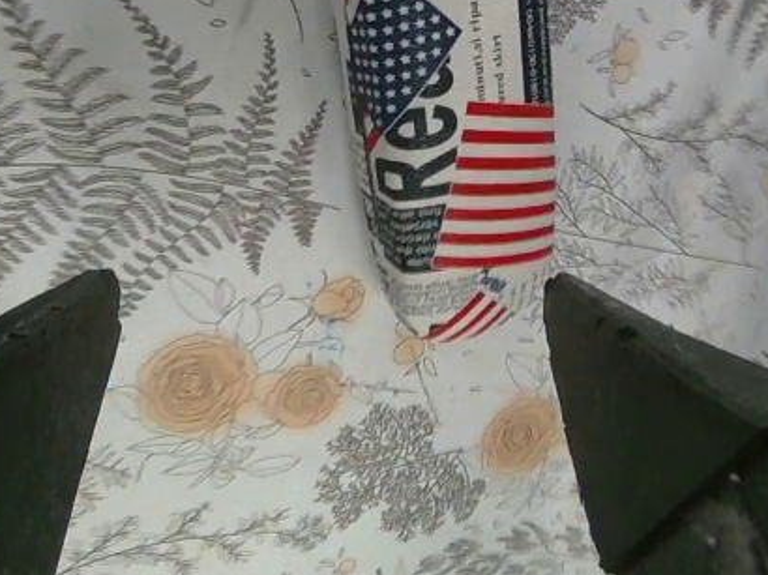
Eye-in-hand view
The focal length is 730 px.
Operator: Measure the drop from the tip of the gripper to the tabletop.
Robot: ~8.8 centimetres.
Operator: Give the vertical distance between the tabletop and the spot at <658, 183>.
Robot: ~0.0 centimetres.
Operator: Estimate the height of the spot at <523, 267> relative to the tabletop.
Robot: ~3.4 centimetres.
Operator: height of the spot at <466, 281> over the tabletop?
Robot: ~3.7 centimetres.
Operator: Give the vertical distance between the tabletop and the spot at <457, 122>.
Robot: ~4.0 centimetres.
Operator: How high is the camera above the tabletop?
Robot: ~21.4 centimetres.
